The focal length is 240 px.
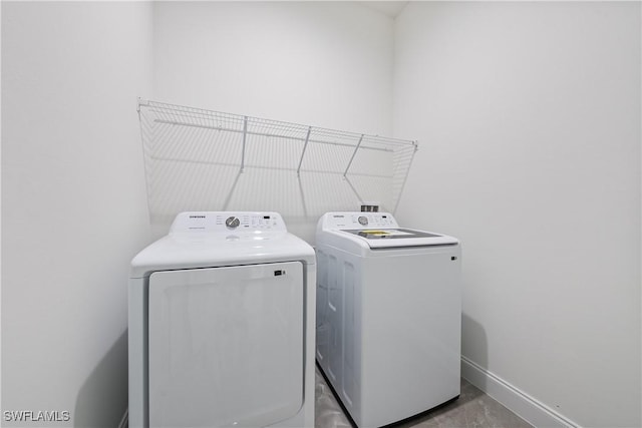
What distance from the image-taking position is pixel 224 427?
3.02ft

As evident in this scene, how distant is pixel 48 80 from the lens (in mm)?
653

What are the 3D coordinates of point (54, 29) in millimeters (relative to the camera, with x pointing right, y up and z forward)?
(-762, 528, 674)

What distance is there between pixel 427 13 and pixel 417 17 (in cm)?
13

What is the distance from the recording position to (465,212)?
166 centimetres

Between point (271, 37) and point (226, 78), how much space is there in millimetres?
550

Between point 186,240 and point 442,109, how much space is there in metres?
2.05

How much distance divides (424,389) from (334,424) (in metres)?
0.53

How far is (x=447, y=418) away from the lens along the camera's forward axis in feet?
4.35

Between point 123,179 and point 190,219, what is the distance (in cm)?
41

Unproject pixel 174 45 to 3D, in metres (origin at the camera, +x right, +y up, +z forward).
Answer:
(-1.07, 1.22, 1.71)

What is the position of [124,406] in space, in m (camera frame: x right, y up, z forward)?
(-1.01, -0.99, 1.22)

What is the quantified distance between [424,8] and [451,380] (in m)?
2.85

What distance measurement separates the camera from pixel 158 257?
87 centimetres

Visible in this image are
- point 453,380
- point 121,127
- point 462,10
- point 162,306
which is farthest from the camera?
point 462,10

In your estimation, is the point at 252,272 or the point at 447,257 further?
the point at 447,257

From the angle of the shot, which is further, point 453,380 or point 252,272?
point 453,380

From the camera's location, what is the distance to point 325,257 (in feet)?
5.47

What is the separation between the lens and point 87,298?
86cm

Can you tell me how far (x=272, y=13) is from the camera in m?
1.97

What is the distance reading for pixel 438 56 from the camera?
1.92 m

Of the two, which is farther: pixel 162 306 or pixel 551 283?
pixel 551 283

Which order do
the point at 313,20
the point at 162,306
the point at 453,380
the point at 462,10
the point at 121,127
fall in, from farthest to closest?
the point at 313,20 > the point at 462,10 > the point at 453,380 > the point at 121,127 > the point at 162,306
